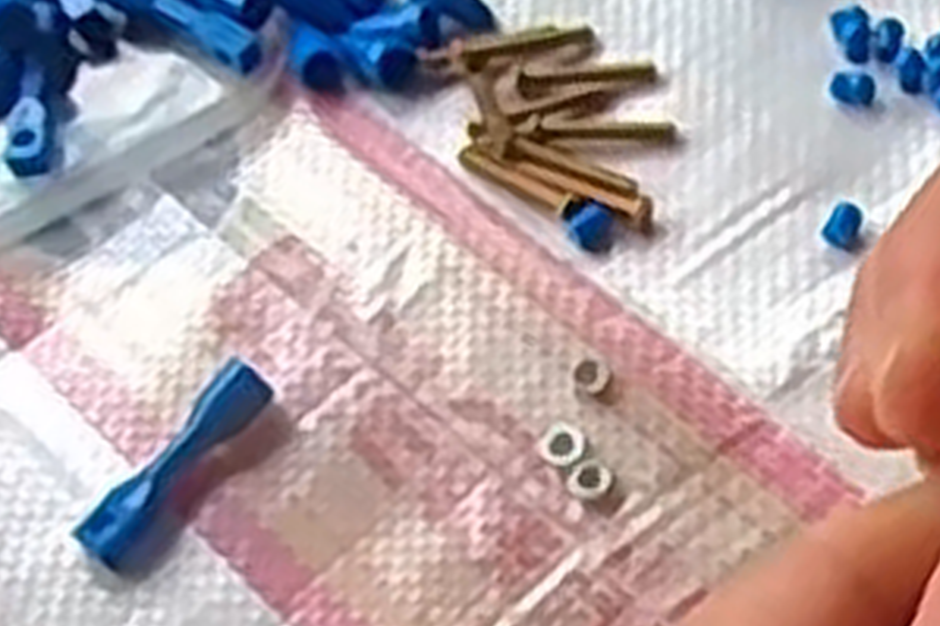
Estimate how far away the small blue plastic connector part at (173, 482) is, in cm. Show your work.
Opposite edges: (266, 380), (95, 565)
Actual span ~ 4.0 cm
Span in pixels = sqrt((266 - 95)**2 + (565 - 380)**2) = 252 px
Focal length ~ 2050 px
Distance from the camera = focal length * actual span / span in pixels = 2050 * 4.0 / 252 = 32.5 cm
